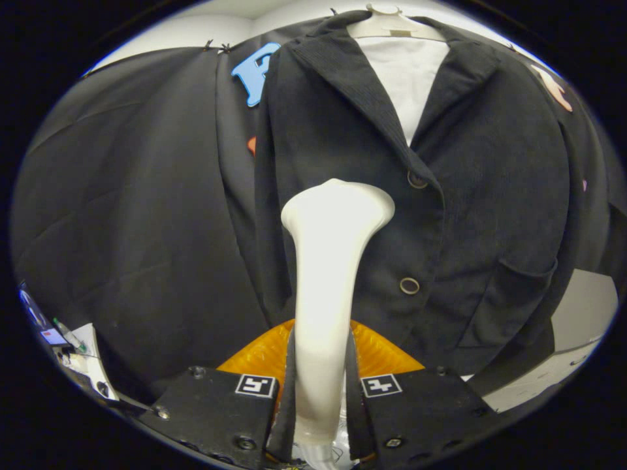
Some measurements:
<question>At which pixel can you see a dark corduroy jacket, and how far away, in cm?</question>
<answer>(475, 196), 14.8 centimeters</answer>
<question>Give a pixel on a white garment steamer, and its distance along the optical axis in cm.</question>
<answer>(328, 274), 12.2 centimeters</answer>
